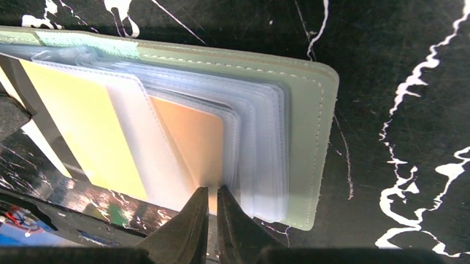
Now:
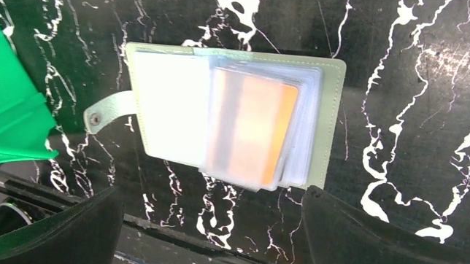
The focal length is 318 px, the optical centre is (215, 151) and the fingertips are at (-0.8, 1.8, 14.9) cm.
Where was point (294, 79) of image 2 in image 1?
[223, 102]
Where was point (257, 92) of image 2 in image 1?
[157, 123]
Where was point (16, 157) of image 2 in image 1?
out of view
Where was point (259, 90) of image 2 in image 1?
[160, 120]
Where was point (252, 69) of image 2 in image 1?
[142, 81]
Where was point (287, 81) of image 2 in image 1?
[209, 105]
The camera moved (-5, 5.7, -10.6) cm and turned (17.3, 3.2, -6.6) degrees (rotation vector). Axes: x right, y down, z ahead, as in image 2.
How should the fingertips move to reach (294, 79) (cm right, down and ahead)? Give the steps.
Same point in image 1: (223, 102)
Lens distortion: small
Corrected for the turn = (223, 102) rotated by (-17.3, -3.2, 6.6) degrees = (205, 199)
Shift in y = 199 - 79 = 120 px
Pixels from centre = 199 - 151 = 48 px
Depth = (focal length · move down - pixels from centre · move ahead) / shift = (318 · 5.7 - 48 · (-10.6)) / 120 = (1812.6 - (-508.8)) / 120 = 2321.4 / 120 = 19.3 cm
Right of the camera = (x - centre x) · depth / focal length = (294 - 215) · 19.3 / 318 = 4.8 cm
Down from the camera = (y - centre y) · depth / focal length = (79 - 151) · 19.3 / 318 = -4.4 cm
Offset = (right, down, depth) - fingertips = (4.8, -4.4, 19.3) - (-0.8, 1.8, 14.9) = (5.6, -6.2, 4.4) cm
Between the fingers? no
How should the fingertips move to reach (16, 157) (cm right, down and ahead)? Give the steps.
Same point in image 1: out of view, so can't triangulate
Depth by eye ≈ 30.7 cm
Right of the camera ≈ -19.5 cm
Down from the camera ≈ 0.6 cm
Offset = (right, down, depth) - fingertips = (-19.5, 0.6, 30.7) - (-0.8, 1.8, 14.9) = (-18.7, -1.2, 15.8) cm
Between the fingers? no
